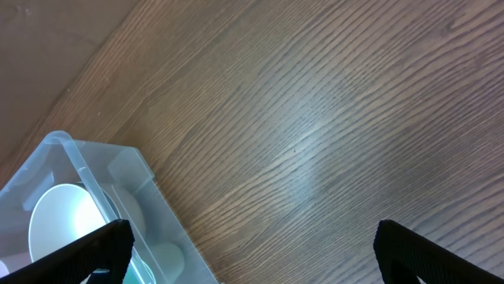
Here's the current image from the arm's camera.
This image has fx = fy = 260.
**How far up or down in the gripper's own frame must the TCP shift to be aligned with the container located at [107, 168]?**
down by 0.122 metres

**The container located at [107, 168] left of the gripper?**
yes

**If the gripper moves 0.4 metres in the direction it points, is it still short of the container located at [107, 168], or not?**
no

